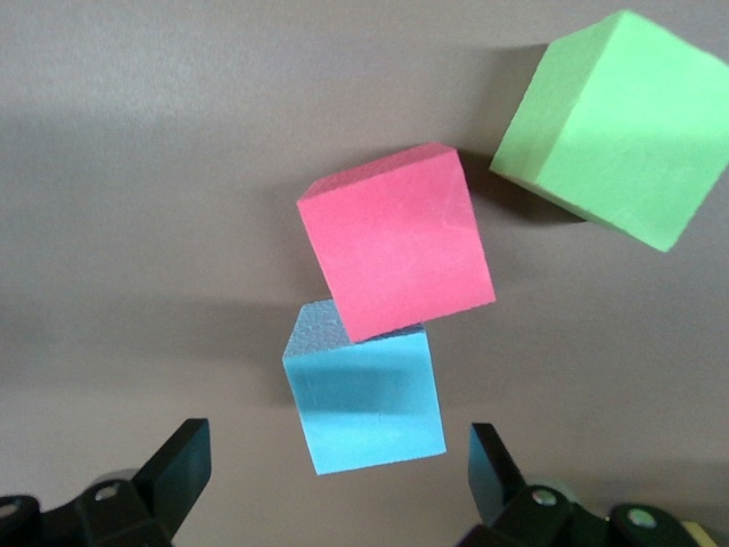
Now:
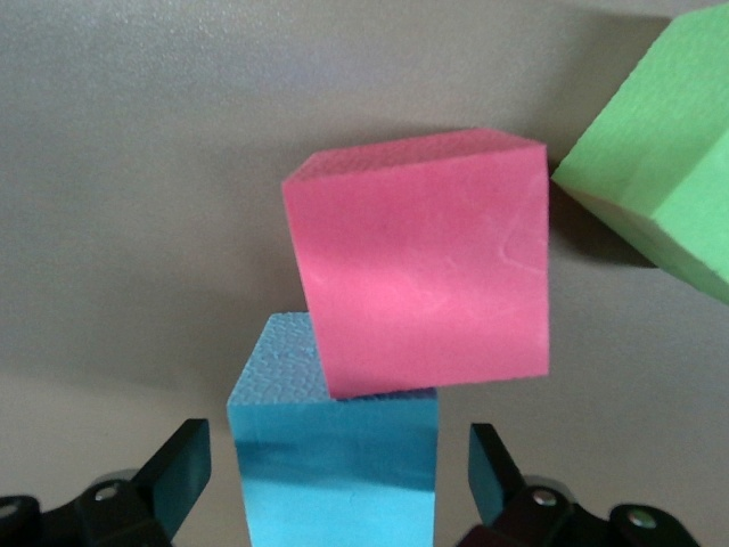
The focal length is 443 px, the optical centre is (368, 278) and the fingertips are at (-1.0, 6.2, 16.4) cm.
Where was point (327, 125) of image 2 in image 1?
[321, 160]
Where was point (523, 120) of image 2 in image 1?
[460, 131]
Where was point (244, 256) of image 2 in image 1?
[280, 268]
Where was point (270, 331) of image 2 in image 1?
[303, 315]
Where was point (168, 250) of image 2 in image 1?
[224, 273]
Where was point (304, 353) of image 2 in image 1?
[330, 323]
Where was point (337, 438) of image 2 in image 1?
[361, 371]
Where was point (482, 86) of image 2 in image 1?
[425, 113]
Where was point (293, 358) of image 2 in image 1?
[322, 327]
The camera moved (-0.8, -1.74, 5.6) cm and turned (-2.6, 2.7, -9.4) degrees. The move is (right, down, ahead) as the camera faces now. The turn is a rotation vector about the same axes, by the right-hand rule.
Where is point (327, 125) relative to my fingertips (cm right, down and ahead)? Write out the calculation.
Same point in image 1: (321, 160)
Lens distortion: small
With the camera's turn undone = (321, 160) rotated by (2.6, -2.7, 9.4) degrees = (321, 130)
Shift in x = 321 - 327 = -6 px, too small to triangulate
Estimated depth ≈ 15.1 cm
Right of the camera = (x - centre x) * depth / focal length = (327 - 368) * 15.1 / 443 = -1.4 cm
Down from the camera = (y - centre y) * depth / focal length = (125 - 278) * 15.1 / 443 = -5.2 cm
Offset = (right, down, depth) - fingertips = (-1.4, -5.2, 15.1) - (-1.0, 6.2, 16.4) = (-0.4, -11.4, -1.3) cm
Is that point where the fingertips would close? no
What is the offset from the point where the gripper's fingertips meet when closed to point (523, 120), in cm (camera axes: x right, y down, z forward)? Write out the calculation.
Same point in image 1: (460, 131)
Lens distortion: small
With the camera's turn undone = (460, 131) rotated by (2.6, -2.7, 9.4) degrees = (464, 126)
Shift in x = 464 - 523 = -59 px
Pixels from centre = 464 - 368 = 96 px
Depth = (focal length * move right - pixels from centre * move ahead) / shift = (443 * (-0.8) - 96 * 5.6) / (-59) = (-354.4 - 537.6) / (-59) = -892 / (-59) = 15.1 cm
Right of the camera = (x - centre x) * depth / focal length = (523 - 368) * 15.1 / 443 = 5.3 cm
Down from the camera = (y - centre y) * depth / focal length = (120 - 278) * 15.1 / 443 = -5.4 cm
Offset = (right, down, depth) - fingertips = (5.3, -5.4, 15.1) - (-1.0, 6.2, 16.4) = (6.3, -11.6, -1.3) cm
Is that point where the fingertips would close? no
